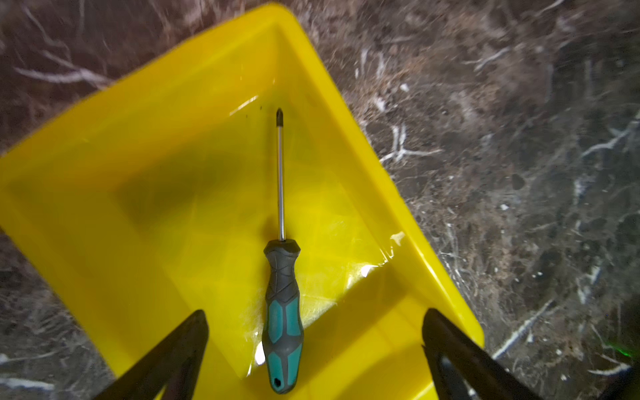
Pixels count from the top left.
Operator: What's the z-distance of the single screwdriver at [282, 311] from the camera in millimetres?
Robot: 160 mm
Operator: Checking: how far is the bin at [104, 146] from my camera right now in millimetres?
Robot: 125 mm
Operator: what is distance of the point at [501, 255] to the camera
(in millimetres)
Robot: 236 mm
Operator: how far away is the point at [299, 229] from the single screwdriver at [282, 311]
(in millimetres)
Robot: 62 mm
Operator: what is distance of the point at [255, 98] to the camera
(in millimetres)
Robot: 191 mm
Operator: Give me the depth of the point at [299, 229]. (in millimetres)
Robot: 197 mm
